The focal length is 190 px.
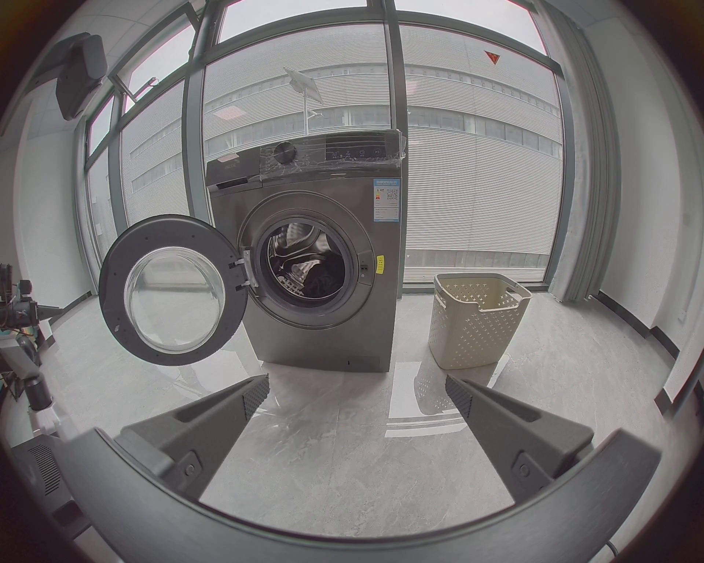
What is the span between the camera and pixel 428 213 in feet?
3.793

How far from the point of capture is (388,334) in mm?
632

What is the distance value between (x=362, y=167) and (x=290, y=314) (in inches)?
20.24

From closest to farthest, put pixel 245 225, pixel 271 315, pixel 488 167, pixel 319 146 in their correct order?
pixel 319 146, pixel 245 225, pixel 271 315, pixel 488 167

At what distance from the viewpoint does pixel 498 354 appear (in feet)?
2.201

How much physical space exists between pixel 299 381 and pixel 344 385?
0.189 meters

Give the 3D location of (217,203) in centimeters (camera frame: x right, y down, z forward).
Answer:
(-42.2, -24.4, 49.5)

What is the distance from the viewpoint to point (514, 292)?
2.200 feet

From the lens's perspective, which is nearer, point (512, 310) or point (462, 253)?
point (512, 310)

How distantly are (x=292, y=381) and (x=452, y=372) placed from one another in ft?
2.200

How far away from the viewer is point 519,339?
808mm

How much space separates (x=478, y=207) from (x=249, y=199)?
52.62 inches

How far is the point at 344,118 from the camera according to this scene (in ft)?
3.168

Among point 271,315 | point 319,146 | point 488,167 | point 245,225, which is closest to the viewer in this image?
point 319,146

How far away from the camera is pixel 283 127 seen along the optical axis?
0.993 m

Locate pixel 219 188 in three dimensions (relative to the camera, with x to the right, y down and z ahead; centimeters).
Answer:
(-40.7, -28.5, 47.2)

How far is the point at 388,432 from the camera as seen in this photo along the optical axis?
0.506 m

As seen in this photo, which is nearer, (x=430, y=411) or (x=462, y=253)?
(x=430, y=411)

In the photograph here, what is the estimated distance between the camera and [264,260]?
1.920 feet

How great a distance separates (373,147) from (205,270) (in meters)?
0.555

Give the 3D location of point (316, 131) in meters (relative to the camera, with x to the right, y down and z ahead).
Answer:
(-0.230, -0.950, 1.005)

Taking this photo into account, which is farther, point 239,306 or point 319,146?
point 239,306

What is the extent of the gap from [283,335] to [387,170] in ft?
2.127
